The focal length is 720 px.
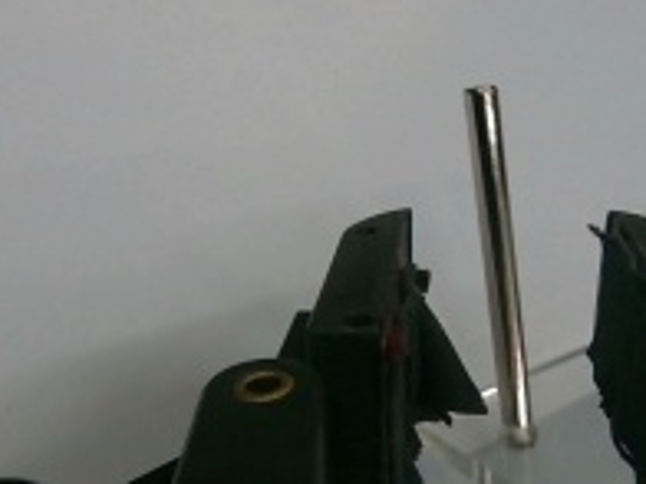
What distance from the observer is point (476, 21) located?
0.805 ft

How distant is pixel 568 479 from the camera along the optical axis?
144mm

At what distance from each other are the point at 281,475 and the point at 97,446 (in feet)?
0.275

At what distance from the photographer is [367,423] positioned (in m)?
0.078

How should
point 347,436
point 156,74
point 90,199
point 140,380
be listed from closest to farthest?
point 347,436 → point 140,380 → point 90,199 → point 156,74

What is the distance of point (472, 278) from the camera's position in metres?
0.174

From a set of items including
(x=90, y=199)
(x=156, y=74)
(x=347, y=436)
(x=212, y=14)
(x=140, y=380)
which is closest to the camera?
(x=347, y=436)

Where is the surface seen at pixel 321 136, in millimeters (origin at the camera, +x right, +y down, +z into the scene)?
(0, -28, 195)

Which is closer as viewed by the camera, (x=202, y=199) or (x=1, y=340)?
(x=1, y=340)

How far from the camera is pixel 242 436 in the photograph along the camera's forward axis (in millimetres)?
66

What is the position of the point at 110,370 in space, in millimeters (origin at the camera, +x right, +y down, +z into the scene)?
(-39, 25, 144)

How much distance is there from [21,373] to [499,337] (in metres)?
0.087

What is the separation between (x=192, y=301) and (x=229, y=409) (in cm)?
8.8

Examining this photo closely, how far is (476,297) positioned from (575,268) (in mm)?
32

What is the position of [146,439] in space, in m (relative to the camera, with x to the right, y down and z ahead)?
(-0.031, 0.036, 0.137)

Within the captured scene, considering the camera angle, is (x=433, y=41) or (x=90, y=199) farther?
(x=433, y=41)

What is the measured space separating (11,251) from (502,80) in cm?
15.0

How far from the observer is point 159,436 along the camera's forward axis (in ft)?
0.451

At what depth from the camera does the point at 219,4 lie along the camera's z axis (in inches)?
8.71

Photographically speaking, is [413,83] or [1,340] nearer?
[1,340]

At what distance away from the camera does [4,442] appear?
0.435 feet

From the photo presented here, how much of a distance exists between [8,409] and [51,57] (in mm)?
96

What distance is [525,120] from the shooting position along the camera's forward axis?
21.7 centimetres
